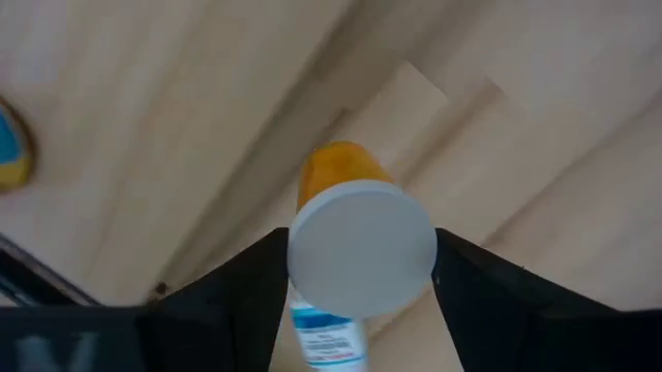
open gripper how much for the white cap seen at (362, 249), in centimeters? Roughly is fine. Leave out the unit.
4

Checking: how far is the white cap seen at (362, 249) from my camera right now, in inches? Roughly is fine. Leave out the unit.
4

